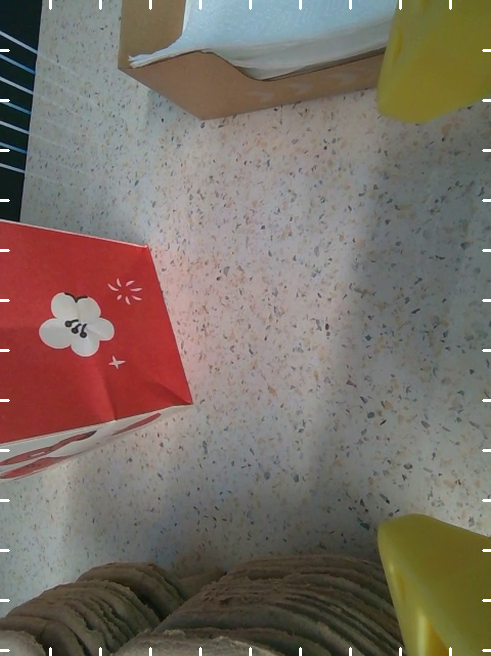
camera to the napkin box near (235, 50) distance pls approx. 6.1 in
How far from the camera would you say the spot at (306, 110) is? approx. 7.6 in
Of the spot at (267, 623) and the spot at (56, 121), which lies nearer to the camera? the spot at (267, 623)
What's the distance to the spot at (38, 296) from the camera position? approx. 7.6 in
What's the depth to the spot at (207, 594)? approx. 5.1 in
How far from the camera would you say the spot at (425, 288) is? approx. 6.2 in
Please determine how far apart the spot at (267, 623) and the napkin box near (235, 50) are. approx. 7.5 in
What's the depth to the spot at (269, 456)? approx. 8.0 in
